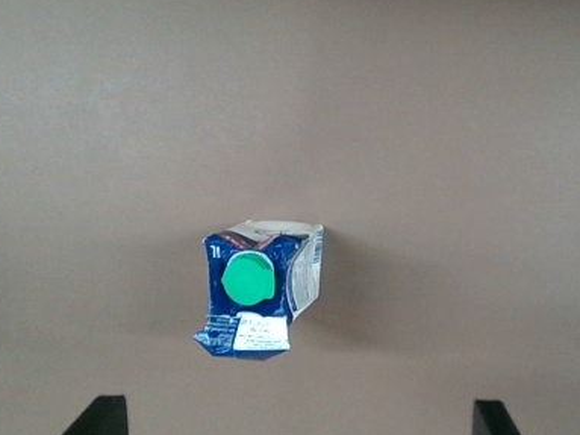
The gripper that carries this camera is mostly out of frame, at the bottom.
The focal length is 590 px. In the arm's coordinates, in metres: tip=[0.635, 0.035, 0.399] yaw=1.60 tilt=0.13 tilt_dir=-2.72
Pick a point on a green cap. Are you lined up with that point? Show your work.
Green cap: at (247, 281)
Going straight down, the gripper lands at: (350, 265)
Error right in the picture ~ -0.059 m
Error up in the picture ~ 0.011 m (measured in the arm's xy plane; from this camera angle, the point appears below the landing spot)
Picture right, in the arm's axes = (cos(yaw), sin(yaw)) = (cos(1.60), sin(1.60)) = (-0.029, 1.000)
Picture up, in the arm's axes = (-sin(yaw), cos(yaw)) = (-1.000, -0.029)
Move = error right * picture right + error up * picture up = -0.059 * (-0.029, 1.000) + 0.011 * (-1.000, -0.029) = (-0.009, -0.059) m
Target = tip + move = (0.635, 0.035) + (-0.009, -0.059) = (0.626, -0.024) m
Distance to move = sqrt((-0.009)**2 + (-0.059)**2) = 0.060 m
Lined up (within 0.02 m)? 0.060 >= 0.02, so no
